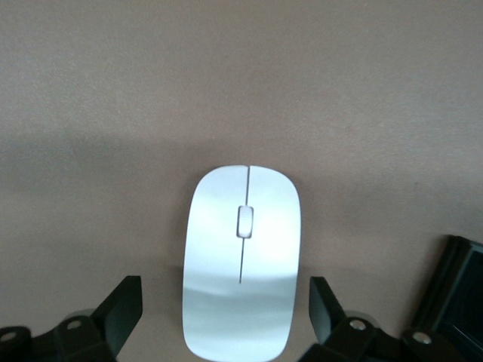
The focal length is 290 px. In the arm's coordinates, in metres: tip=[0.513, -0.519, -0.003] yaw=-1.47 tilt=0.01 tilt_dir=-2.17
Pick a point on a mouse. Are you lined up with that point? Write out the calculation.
Mouse: pixel (240, 269)
Going straight down, the gripper lands at: (225, 294)
Error right in the image: about 0.009 m
Error up in the image: about 0.025 m
Image right, in the arm's axes = (cos(yaw), sin(yaw)) = (cos(-1.47), sin(-1.47)) = (0.101, -0.995)
Image up, in the arm's axes = (-sin(yaw), cos(yaw)) = (0.995, 0.101)
Move = error right * image right + error up * image up = 0.009 * (0.101, -0.995) + 0.025 * (0.995, 0.101) = (0.026, -0.006) m
Goal = tip + move = (0.513, -0.519) + (0.026, -0.006) = (0.539, -0.525) m
Distance to move = sqrt(0.026^2 + (-0.006)^2) = 0.027 m
Lined up (within 0.02 m)? 0.027 >= 0.02, so no
